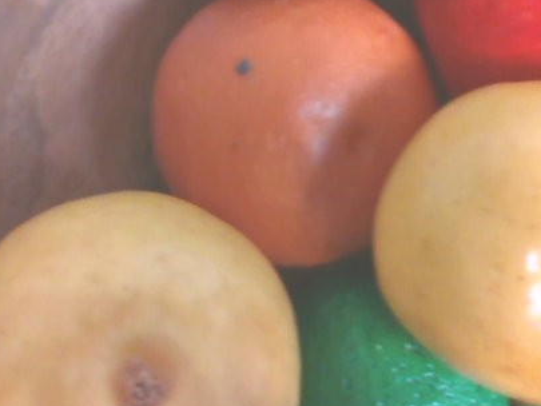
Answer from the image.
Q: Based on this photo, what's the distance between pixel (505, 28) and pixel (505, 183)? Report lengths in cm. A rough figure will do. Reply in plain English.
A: approx 4 centimeters
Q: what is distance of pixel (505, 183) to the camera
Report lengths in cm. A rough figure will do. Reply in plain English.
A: About 16 centimeters.
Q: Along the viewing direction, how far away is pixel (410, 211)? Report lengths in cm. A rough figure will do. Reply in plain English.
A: Around 17 centimeters.
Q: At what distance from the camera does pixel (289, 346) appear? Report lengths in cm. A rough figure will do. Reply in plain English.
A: Maybe 18 centimeters.
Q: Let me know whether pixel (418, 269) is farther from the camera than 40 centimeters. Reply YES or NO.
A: NO
